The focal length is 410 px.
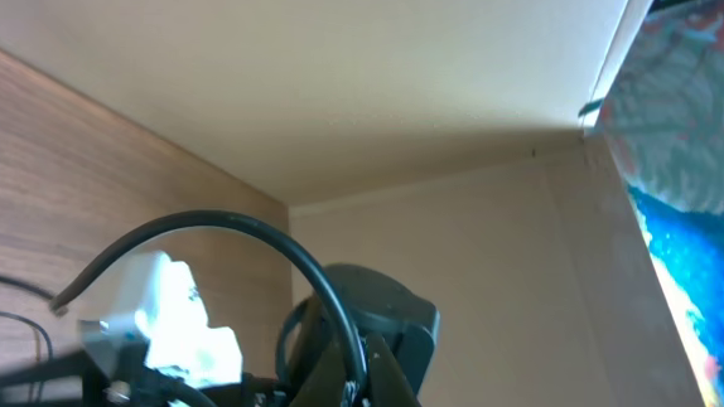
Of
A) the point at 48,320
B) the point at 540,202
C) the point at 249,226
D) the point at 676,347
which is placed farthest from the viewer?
the point at 540,202

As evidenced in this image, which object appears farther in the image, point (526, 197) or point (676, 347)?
point (526, 197)

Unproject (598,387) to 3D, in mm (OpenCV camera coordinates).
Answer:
(444, 346, 757)

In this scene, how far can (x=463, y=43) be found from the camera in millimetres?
578

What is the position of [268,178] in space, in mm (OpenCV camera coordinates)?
(-208, -56, 907)

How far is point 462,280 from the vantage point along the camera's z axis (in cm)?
89.4

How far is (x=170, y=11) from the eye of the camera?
46.5cm

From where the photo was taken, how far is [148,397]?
6.81 inches

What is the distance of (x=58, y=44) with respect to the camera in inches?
19.35

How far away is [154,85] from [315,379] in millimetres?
622

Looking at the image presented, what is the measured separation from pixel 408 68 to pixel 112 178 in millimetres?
465

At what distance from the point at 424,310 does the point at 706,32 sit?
2867mm

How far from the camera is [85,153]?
56.5cm

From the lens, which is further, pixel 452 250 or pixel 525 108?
pixel 452 250

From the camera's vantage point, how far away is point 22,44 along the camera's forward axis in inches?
19.10

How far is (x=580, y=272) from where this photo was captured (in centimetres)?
82.0

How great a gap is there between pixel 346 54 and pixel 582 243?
2.020 ft

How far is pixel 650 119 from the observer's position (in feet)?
7.136

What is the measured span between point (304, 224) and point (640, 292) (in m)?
0.750

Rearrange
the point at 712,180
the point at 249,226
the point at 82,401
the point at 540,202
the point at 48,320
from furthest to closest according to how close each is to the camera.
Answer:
the point at 712,180 > the point at 540,202 > the point at 48,320 > the point at 82,401 > the point at 249,226

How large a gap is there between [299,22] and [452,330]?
0.673 meters

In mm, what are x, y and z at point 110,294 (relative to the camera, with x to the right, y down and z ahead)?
(-93, 33, 149)
